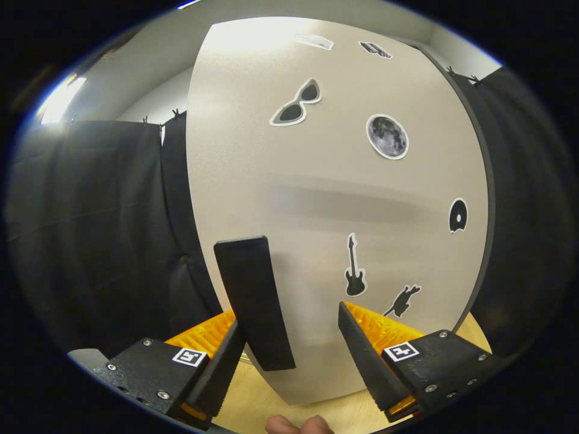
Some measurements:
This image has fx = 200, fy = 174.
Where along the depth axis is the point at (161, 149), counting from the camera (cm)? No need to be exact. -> 93 cm.
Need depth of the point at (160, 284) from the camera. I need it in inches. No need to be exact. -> 31 in.
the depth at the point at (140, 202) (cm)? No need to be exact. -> 80 cm.
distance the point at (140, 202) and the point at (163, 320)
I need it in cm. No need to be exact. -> 72 cm.
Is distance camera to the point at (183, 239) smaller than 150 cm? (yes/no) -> Yes.
